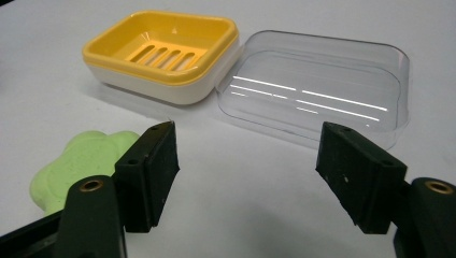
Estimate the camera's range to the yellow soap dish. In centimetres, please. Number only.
22.6
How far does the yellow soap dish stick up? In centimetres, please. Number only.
3.6
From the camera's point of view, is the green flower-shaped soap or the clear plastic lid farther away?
clear plastic lid
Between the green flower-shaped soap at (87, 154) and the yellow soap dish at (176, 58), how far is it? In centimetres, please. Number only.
13.0
